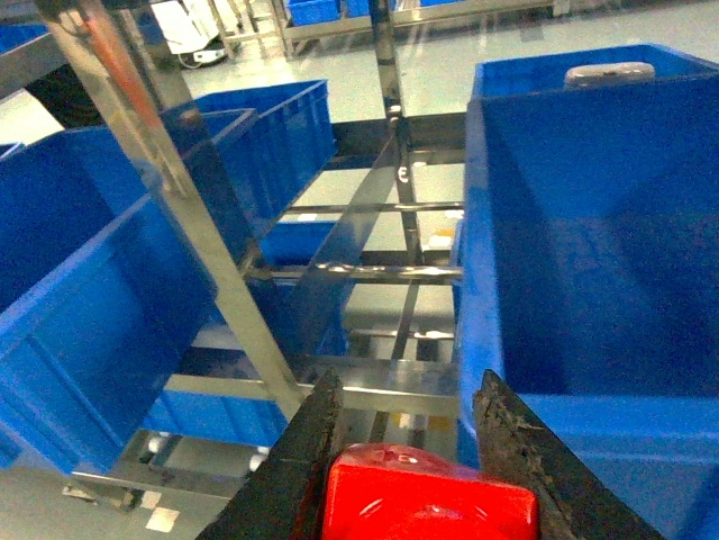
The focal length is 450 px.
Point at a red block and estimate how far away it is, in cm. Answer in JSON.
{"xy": [427, 500], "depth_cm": 6.8}
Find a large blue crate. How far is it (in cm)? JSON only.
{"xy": [595, 225], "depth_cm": 57.3}
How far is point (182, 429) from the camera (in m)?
0.883
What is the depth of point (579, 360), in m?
0.403
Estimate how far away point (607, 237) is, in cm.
54.7
